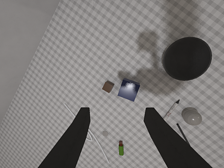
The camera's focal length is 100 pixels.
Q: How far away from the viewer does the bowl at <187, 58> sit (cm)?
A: 27.5 cm
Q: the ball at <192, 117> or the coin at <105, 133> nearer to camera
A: The ball
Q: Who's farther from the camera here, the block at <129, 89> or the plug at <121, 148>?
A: The plug
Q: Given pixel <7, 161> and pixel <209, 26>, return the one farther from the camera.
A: Pixel <7, 161>
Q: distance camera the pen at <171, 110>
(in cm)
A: 30.0 cm
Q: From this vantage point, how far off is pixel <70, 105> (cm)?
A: 39.0 cm
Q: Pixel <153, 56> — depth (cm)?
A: 29.7 cm
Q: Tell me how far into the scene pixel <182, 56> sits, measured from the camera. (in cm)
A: 27.6 cm
